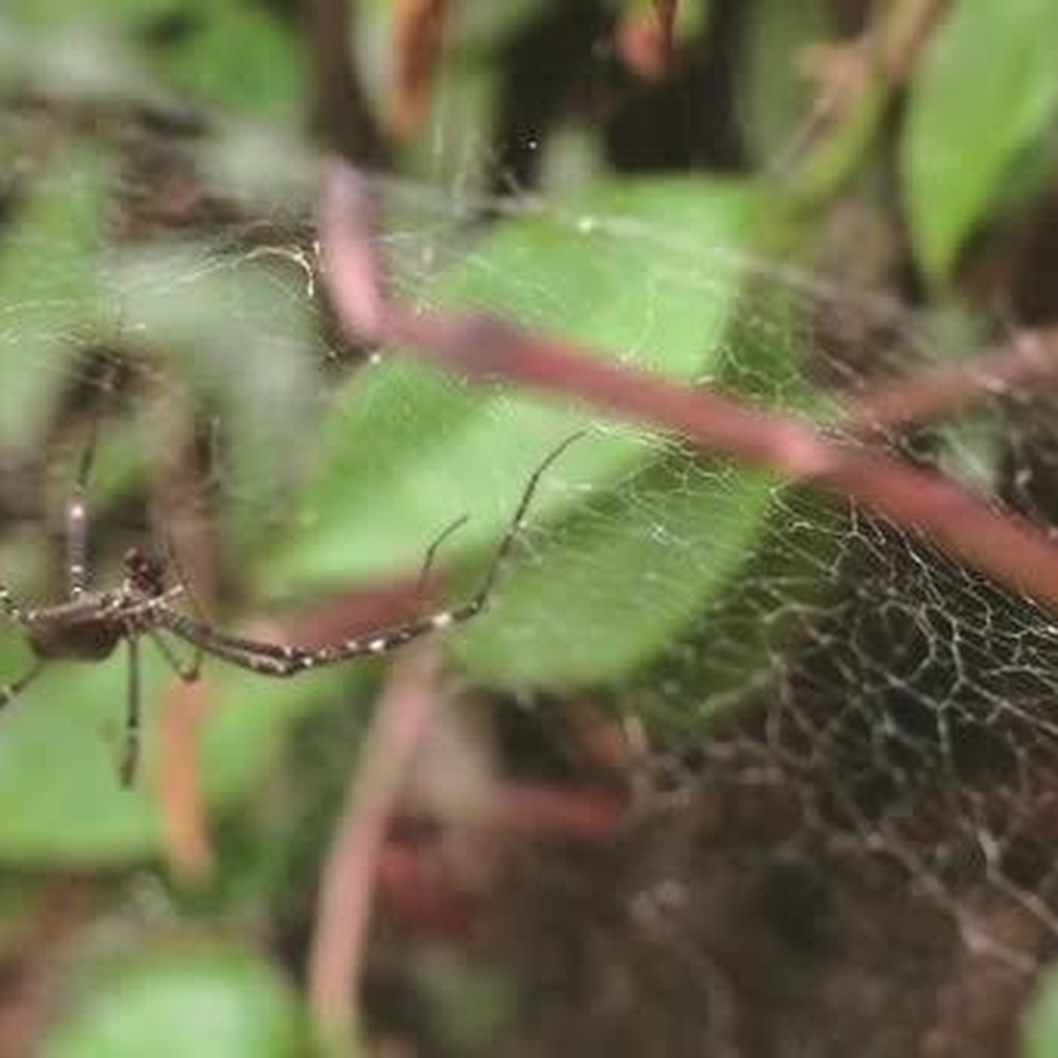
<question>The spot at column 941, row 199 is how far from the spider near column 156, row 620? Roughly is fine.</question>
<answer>2 in</answer>
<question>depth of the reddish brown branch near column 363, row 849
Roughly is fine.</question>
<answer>8 in</answer>
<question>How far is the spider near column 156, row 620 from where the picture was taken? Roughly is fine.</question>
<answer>7 in</answer>
